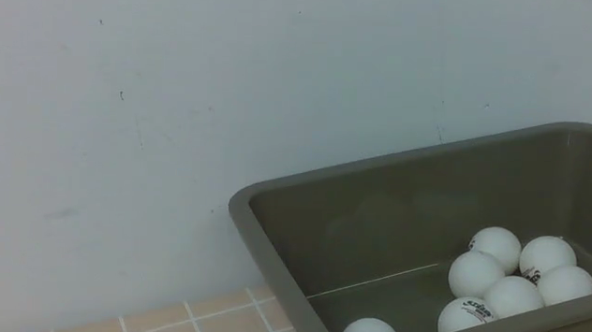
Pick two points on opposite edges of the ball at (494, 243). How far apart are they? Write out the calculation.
Physical size ~ 3.6 cm
Edge pixels: (478, 232), (518, 260)
Size in the image = sqrt((518 - 478)**2 + (260 - 232)**2) = 49 px
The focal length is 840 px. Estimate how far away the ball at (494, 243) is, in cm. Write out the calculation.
Depth = focal length * physical size / size in the image = 840 * 3.6 / 49 = 61.7 cm
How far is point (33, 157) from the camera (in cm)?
56.0
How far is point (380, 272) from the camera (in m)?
0.658
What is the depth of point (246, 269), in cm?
66.2
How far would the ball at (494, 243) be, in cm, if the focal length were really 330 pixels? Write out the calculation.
Depth = focal length * physical size / size in the image = 330 * 3.6 / 49 = 24.2 cm
